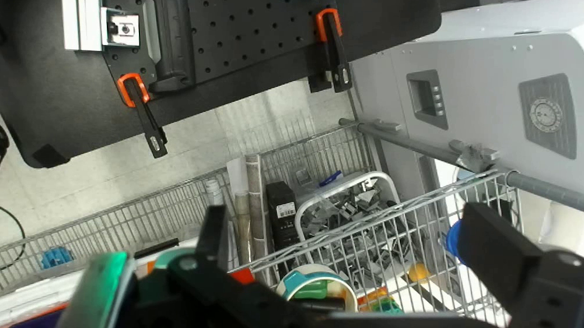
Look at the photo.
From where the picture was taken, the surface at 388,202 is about 1.270 meters away.
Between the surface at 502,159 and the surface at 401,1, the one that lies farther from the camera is the surface at 502,159.
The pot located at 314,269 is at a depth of 0.678 meters.
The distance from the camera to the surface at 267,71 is 0.587 meters.
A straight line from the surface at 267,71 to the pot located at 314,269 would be 0.316 meters long.
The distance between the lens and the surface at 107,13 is 0.493 meters.
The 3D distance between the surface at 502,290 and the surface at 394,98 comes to 1.028 meters.
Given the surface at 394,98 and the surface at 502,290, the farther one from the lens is the surface at 394,98.
